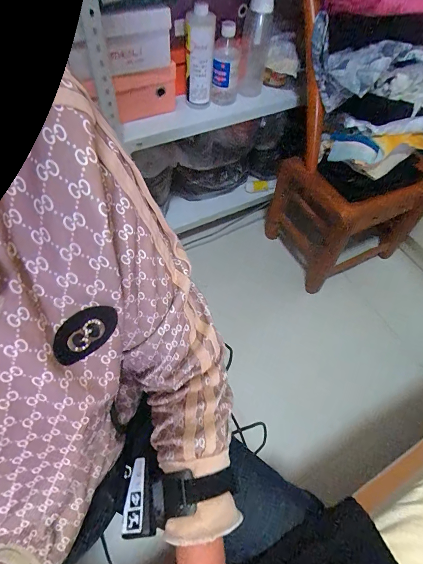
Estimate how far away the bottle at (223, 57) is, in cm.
74.8
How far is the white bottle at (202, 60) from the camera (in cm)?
71.4
